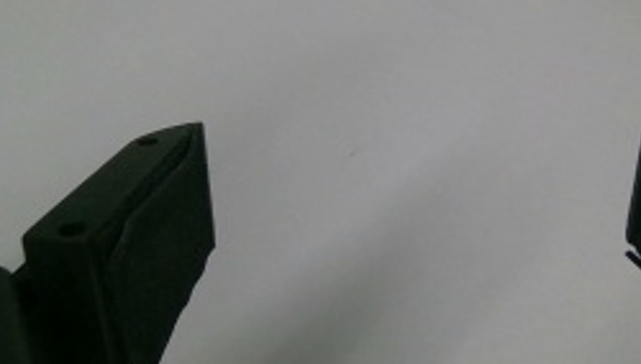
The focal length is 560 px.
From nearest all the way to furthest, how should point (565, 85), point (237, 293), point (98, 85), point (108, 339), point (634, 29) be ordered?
point (108, 339), point (237, 293), point (98, 85), point (565, 85), point (634, 29)

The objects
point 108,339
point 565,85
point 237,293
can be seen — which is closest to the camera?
point 108,339

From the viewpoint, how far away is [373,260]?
0.559ft

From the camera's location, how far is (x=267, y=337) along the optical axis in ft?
0.514

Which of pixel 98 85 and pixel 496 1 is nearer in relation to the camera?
pixel 98 85

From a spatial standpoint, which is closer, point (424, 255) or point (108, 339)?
point (108, 339)

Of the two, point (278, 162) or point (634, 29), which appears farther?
point (634, 29)

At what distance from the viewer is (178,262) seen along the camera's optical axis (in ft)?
0.293

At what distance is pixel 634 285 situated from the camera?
0.589 feet

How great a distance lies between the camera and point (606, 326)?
0.172 m

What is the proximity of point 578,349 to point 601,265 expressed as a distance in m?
0.031

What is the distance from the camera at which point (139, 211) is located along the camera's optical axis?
0.257 feet

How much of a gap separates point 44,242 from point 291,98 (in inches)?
4.98

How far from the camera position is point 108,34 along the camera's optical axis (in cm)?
18.9

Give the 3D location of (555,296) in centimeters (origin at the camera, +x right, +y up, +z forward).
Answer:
(7.6, -3.7, 17.4)

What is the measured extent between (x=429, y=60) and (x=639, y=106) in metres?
0.091

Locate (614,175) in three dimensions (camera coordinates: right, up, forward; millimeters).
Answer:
(110, 2, 197)

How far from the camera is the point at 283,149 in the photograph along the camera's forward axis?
181 millimetres

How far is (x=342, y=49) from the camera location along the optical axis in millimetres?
201

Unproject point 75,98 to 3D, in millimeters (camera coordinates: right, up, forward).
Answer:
(-74, 26, 178)

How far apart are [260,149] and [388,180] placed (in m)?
0.042

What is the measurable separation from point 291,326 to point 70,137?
0.280ft

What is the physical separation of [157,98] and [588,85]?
16.3 centimetres
